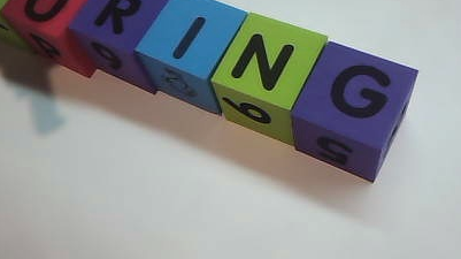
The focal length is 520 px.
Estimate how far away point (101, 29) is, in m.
0.323
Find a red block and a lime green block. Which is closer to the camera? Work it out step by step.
Red block: at (44, 6), depth ≈ 33.9 cm
Lime green block: at (263, 71), depth ≈ 29.0 cm
Depths: 29.0 < 33.9
Closer: lime green block
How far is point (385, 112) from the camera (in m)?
0.268
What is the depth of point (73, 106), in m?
0.364
